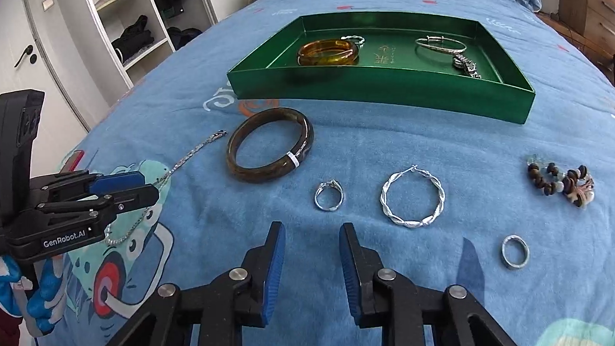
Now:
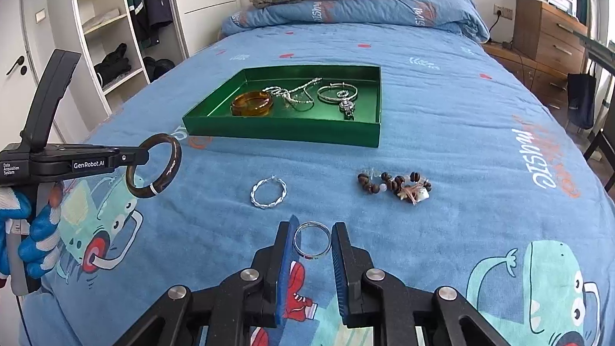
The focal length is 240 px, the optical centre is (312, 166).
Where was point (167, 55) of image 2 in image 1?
[193, 24]
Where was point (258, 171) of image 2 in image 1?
[381, 155]
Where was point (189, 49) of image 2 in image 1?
[217, 15]
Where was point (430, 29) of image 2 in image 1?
out of view
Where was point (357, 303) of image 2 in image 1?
on the gripper
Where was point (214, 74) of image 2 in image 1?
[257, 30]
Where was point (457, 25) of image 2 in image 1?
out of view
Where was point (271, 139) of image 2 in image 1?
[380, 103]
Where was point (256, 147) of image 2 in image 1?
[361, 114]
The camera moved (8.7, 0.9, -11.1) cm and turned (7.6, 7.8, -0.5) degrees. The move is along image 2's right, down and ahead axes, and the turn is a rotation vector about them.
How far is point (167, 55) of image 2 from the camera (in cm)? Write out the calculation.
Same point in image 1: (193, 24)
Lens distortion: too large to triangulate
Estimated depth: about 137.0 cm
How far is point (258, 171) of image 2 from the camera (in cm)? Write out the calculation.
Same point in image 1: (381, 155)
Lens distortion: small
Corrected for the turn = (381, 155) rotated by (-7.6, -7.8, 0.5) degrees = (347, 187)
Parallax in x = 347 - 258 = 89 px
Pixels from centre = 347 - 312 = 35 px
Depth = (focal length * move right - pixels from centre * move ahead) / parallax = (240 * 8.7 - 35 * (-11.1)) / 89 = (2088 - (-388.5)) / 89 = 2476.5 / 89 = 27.8 cm
